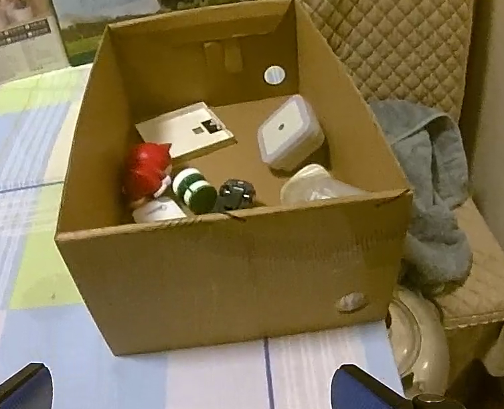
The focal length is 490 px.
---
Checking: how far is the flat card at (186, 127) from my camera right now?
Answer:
56.9 cm
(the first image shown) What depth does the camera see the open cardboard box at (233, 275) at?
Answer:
30.8 cm
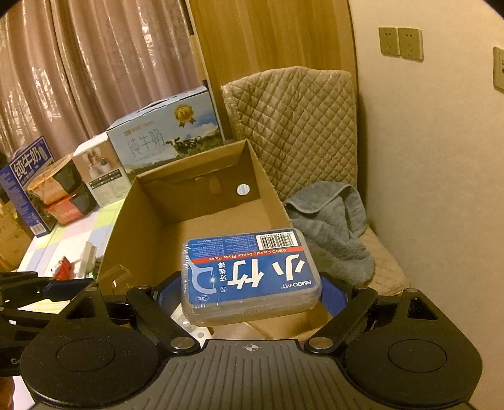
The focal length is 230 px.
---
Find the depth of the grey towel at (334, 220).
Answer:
69.6 cm
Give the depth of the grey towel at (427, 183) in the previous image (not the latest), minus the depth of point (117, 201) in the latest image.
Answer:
23.4 cm
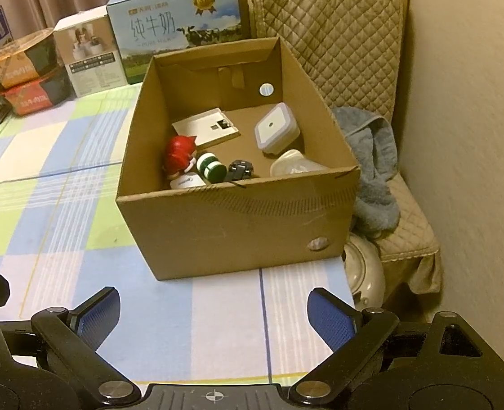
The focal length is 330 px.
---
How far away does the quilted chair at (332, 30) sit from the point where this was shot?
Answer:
76.6 cm
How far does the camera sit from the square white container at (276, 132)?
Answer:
45.9 cm
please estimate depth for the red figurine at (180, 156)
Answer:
44.5 cm
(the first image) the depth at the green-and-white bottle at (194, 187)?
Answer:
44.8 cm
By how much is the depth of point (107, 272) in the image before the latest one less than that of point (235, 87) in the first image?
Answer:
35.6 cm
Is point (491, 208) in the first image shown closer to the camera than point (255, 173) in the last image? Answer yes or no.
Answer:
No
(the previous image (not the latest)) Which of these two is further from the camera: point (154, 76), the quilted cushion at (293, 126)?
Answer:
Point (154, 76)
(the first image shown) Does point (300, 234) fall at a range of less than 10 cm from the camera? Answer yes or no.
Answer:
No
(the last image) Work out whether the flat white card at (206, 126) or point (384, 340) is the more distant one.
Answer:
The flat white card at (206, 126)
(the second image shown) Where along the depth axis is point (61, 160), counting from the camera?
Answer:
51.3 cm
